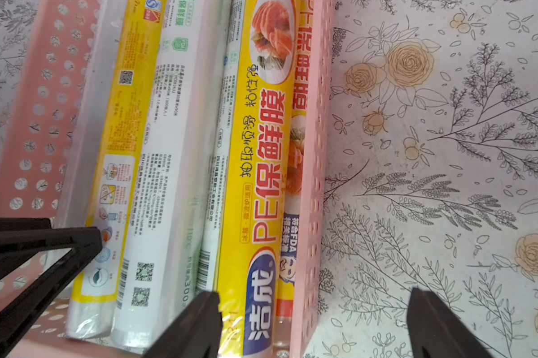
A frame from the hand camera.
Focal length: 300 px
(1) How far is the pink basket near [36, 71] from the fingertips, broken down into sideways, up-down and forward-back?
Solution: Left by 25.0 centimetres; up by 2.0 centimetres; forward by 20.4 centimetres
